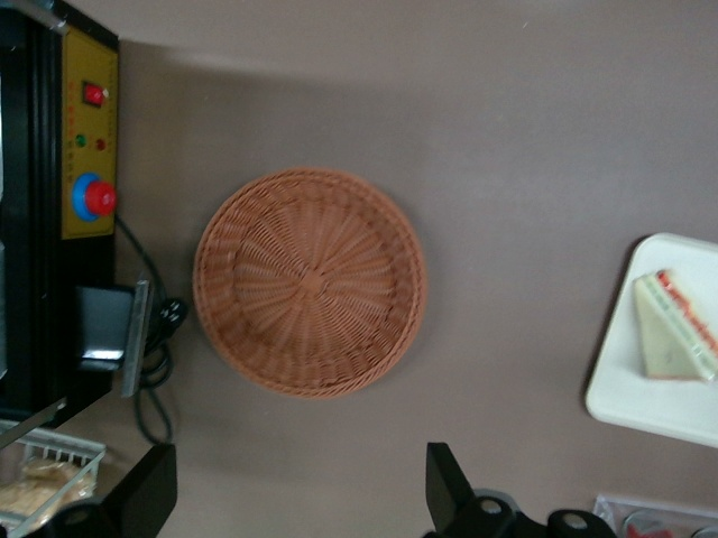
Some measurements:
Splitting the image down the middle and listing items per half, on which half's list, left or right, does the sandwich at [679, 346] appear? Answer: Right.
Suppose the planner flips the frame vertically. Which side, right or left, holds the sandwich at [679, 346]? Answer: Right.
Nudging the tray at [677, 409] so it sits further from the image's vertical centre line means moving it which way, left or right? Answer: Right.
